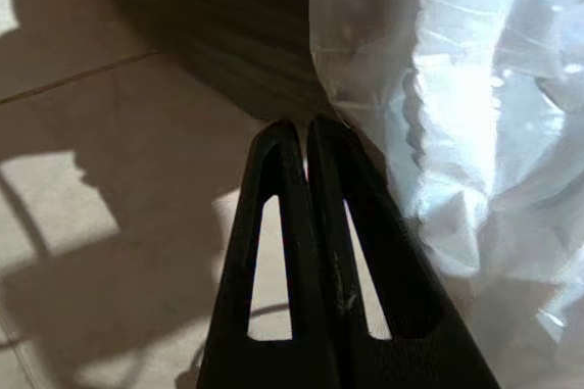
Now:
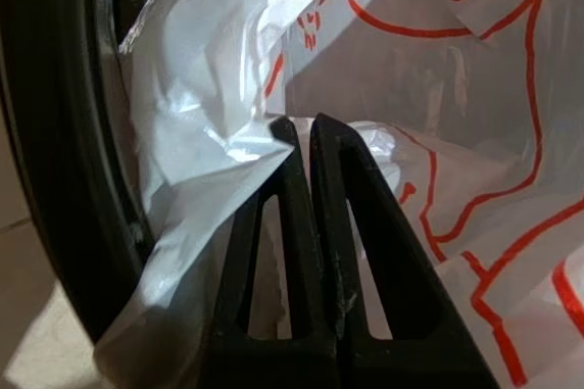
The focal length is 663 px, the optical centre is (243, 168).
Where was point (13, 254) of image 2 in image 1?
[1, 129]
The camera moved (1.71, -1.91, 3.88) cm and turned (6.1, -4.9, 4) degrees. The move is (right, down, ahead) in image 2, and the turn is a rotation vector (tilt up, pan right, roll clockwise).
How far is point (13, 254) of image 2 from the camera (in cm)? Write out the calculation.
Same point in image 1: (1, 129)
Lens distortion: small
Without the rotation = (1, 129) rotated by (-6.1, 4.9, -4) degrees = (64, 214)
Shift in x = 64 − 13 = 51 px
Pixels from centre = 64 − 243 = -179 px
Depth = (focal length × move right − pixels from centre × move ahead) ÷ shift = (663 × 1.71 − (-179) × 3.88) ÷ 51 = (1133.73 − (-694.52)) ÷ 51 = 1828.25 ÷ 51 = 35.8 cm
